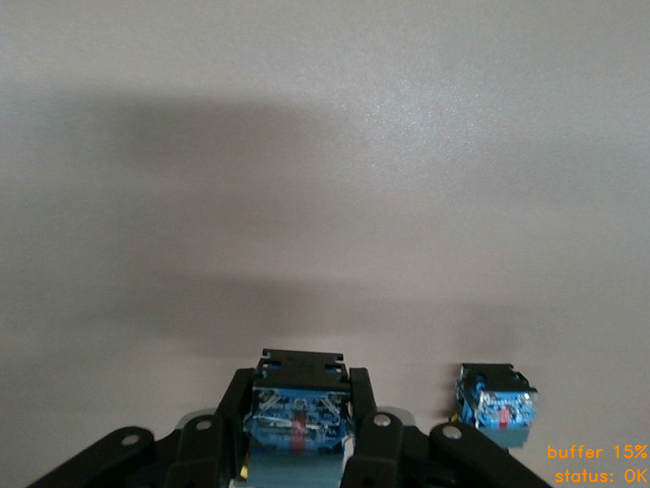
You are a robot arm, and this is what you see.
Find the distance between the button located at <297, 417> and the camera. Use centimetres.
Approximately 13.3 centimeters.
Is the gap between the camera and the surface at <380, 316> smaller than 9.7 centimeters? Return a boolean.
False
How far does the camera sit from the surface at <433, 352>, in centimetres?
Approximately 23.2 centimeters.
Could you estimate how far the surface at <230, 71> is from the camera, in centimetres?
Approximately 17.8 centimeters.
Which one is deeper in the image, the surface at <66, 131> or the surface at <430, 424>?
The surface at <430, 424>.
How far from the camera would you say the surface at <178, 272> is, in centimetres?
Approximately 20.6 centimeters.
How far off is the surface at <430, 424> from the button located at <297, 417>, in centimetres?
Approximately 14.7 centimeters.
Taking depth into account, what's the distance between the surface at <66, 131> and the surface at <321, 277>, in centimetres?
Approximately 14.1 centimeters.
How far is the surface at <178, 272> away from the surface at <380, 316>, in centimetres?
Approximately 11.2 centimeters.
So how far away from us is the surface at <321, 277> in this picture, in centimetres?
Approximately 21.2 centimeters.
